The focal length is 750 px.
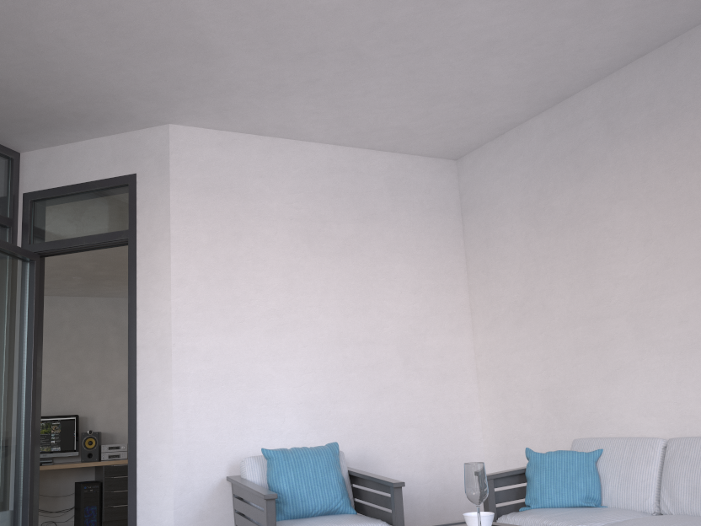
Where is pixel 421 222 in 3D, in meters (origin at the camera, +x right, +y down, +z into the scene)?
(0.54, -0.30, 5.65)

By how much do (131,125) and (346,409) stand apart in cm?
235

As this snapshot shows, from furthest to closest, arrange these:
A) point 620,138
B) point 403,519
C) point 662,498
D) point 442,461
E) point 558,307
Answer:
point 442,461
point 558,307
point 620,138
point 403,519
point 662,498

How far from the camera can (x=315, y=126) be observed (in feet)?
16.6

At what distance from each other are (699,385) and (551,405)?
1109 mm

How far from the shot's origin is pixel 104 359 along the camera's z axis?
901 centimetres

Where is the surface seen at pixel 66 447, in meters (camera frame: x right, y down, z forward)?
(-3.24, 2.10, 8.43)

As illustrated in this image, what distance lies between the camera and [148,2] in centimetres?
348

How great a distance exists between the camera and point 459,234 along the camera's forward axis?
19.0 ft

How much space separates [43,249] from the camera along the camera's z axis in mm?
4974

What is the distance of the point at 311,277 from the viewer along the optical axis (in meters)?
5.11

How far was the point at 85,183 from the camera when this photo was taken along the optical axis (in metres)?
4.97

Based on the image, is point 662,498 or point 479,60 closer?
point 662,498

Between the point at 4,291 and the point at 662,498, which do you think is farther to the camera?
the point at 4,291

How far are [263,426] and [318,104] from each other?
81.4 inches

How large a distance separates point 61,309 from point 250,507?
570 centimetres

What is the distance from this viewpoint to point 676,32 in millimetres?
4114

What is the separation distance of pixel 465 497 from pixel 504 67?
295 cm

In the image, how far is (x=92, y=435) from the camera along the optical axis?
851cm

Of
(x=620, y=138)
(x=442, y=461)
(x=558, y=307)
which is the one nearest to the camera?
(x=620, y=138)

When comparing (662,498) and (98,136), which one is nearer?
(662,498)

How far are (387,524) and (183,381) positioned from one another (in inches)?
58.5

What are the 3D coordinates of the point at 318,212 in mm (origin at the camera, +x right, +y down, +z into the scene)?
(-223, -352, 5245)
